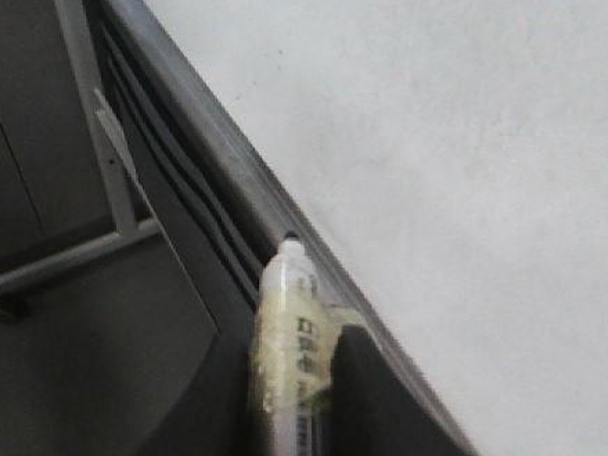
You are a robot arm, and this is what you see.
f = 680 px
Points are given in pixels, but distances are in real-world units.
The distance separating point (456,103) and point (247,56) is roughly 123 millimetres.
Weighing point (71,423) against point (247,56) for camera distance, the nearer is point (247,56).
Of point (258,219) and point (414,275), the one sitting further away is point (258,219).
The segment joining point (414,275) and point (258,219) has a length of 83 millimetres.
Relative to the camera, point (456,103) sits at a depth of 261 millimetres.
